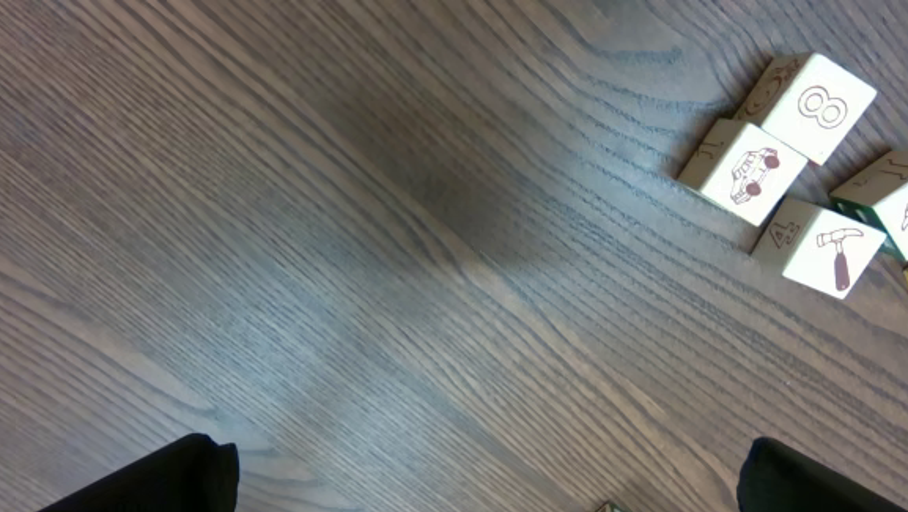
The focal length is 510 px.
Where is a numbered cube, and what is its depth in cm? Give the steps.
Location: (809, 100)
Endpoints: (764, 76), (846, 131)
Apparent size = sqrt((846 - 764)^2 + (131 - 76)^2) = 99 px
Real size ≈ 3.7 cm
Depth = focal length * real size / apparent size = 510 * 3.7 / 99 = 19.1 cm
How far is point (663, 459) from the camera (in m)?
0.28
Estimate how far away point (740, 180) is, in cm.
19.6
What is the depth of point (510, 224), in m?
0.24
